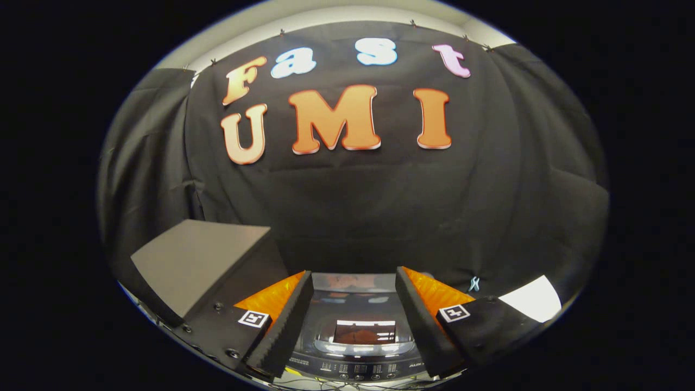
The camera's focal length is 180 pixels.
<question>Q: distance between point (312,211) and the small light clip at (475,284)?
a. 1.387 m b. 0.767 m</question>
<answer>a. 1.387 m</answer>
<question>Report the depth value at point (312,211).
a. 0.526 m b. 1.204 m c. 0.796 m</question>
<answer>c. 0.796 m</answer>
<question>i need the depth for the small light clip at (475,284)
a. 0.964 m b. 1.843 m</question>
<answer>a. 0.964 m</answer>
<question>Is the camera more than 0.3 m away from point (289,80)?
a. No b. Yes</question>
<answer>b. Yes</answer>
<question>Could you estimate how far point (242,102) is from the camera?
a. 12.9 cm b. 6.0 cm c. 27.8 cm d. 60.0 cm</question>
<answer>d. 60.0 cm</answer>
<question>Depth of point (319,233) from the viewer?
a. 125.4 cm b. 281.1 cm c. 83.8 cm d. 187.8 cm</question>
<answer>c. 83.8 cm</answer>
